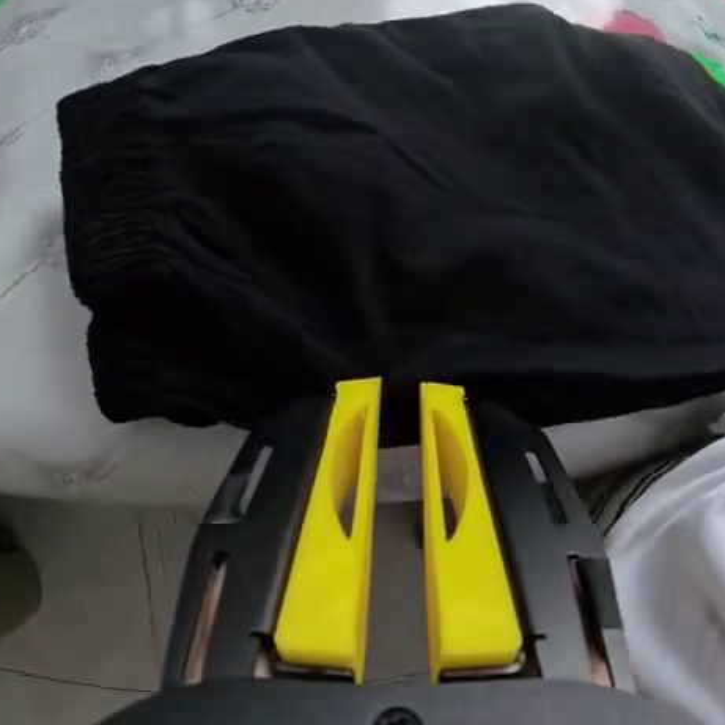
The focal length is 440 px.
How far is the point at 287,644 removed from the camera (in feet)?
0.198

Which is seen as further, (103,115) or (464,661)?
(103,115)

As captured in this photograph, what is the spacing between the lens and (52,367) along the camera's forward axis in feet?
0.691

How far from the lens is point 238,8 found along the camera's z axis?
27.5 centimetres

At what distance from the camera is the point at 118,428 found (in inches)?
8.41

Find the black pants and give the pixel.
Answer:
(466, 200)

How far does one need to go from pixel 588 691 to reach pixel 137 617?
1.210m

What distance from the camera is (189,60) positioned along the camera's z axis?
203 mm

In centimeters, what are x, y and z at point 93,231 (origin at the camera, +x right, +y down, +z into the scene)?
(-12.9, -6.3, 18.7)

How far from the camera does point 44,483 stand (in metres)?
0.212

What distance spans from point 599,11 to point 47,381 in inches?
23.03

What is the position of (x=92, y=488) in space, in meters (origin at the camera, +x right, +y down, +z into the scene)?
(-0.153, 0.068, 0.218)

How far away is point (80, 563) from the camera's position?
901 millimetres

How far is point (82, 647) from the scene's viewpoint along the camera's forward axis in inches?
34.09

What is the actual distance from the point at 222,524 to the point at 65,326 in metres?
0.199

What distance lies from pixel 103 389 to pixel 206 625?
0.163m

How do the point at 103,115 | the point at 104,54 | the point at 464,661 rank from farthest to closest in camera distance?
1. the point at 104,54
2. the point at 103,115
3. the point at 464,661

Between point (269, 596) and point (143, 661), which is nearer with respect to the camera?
point (269, 596)
